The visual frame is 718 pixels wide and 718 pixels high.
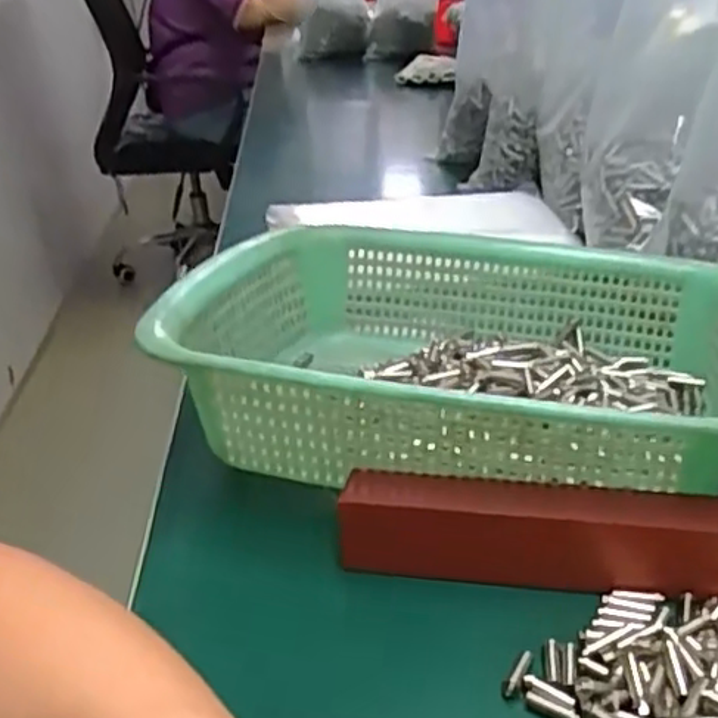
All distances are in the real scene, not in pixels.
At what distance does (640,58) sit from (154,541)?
557mm

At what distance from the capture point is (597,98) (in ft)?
2.518

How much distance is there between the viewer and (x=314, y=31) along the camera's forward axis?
1742 mm

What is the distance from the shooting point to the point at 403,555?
36.0 cm

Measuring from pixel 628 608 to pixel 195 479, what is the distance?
20.7cm

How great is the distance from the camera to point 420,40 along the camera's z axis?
1629 millimetres

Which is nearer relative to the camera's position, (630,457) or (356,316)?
(630,457)

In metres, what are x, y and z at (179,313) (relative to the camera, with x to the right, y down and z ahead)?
(-0.085, -0.020, 0.430)

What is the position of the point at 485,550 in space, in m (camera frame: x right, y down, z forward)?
(0.053, 0.080, 0.349)

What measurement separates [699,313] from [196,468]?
0.301 m

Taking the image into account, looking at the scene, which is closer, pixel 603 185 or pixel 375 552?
pixel 375 552

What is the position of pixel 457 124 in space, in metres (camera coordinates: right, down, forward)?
(0.113, -0.258, 0.985)

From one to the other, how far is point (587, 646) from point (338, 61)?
153.6 cm

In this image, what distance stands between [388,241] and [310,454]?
200mm

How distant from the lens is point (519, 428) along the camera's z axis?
351 millimetres

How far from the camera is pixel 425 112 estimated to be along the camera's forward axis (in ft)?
4.948

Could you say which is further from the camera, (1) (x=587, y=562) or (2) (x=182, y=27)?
(2) (x=182, y=27)

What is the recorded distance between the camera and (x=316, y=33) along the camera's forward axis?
1.737 metres

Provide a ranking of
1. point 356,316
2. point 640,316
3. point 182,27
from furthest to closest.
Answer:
1. point 182,27
2. point 356,316
3. point 640,316

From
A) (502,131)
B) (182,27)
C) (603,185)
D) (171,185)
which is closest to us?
(603,185)

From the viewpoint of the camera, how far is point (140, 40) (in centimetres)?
244.7

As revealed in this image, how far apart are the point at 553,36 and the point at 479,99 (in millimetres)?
103

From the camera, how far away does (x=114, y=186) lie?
2.664 metres
